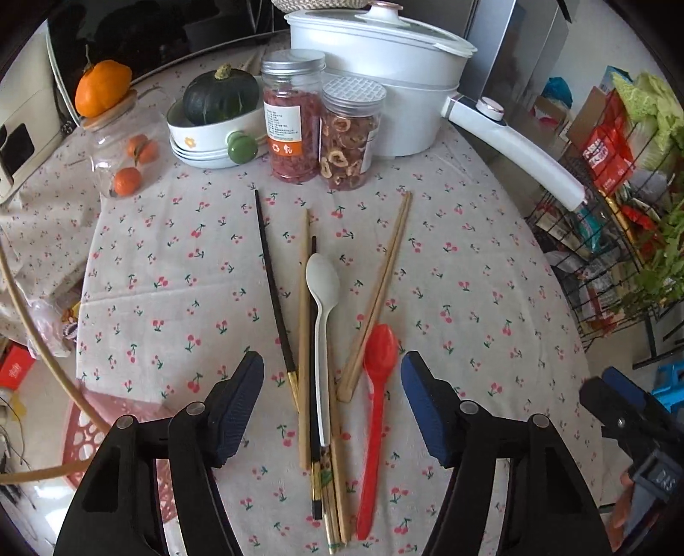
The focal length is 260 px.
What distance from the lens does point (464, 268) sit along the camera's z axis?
0.829 feet

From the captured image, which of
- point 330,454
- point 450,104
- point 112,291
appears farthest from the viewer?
point 450,104

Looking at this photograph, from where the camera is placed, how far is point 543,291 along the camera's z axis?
0.813 feet

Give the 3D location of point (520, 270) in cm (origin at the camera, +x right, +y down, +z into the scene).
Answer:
(22.4, -2.2, 25.8)

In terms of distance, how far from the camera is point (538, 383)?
0.20 meters

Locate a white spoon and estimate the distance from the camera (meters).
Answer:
[323,282], 0.215 meters

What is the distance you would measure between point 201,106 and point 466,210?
344mm

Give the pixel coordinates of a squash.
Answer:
(222, 97)

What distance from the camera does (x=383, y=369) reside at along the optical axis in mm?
202

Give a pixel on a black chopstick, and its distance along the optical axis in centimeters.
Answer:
[269,274], 23.1 centimeters

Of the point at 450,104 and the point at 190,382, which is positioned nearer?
the point at 190,382

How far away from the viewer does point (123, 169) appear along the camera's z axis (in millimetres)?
238

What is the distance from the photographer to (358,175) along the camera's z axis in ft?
0.87

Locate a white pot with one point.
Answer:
(385, 64)

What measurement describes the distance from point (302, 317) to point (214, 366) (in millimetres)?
87

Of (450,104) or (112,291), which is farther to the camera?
(450,104)

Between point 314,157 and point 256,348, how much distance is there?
0.668 feet

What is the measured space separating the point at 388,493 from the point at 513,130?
39.6cm

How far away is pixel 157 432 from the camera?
0.208 ft

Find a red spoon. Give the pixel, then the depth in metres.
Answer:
(379, 347), 0.207 metres

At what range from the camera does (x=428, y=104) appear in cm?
22.7

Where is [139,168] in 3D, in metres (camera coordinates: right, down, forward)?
(-0.290, -0.179, 0.279)

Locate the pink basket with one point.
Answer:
(81,424)
